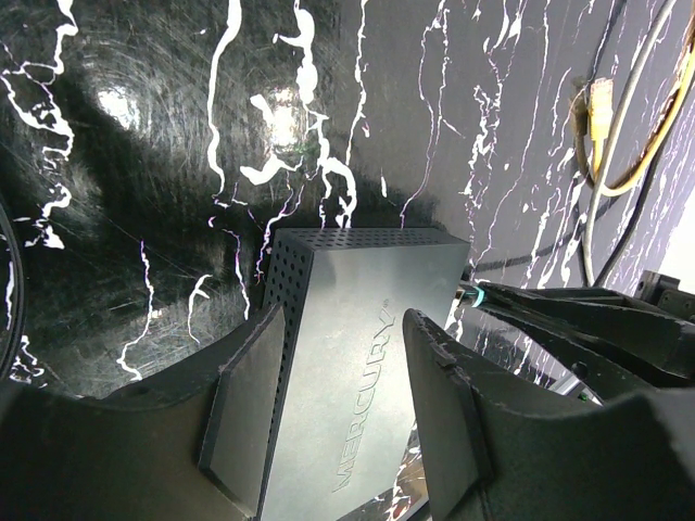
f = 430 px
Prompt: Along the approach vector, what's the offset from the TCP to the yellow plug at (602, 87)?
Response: 188 mm

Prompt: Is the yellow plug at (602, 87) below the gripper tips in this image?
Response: no

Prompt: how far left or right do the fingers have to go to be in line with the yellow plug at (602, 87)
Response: right 168 mm

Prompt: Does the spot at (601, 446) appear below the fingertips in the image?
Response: yes

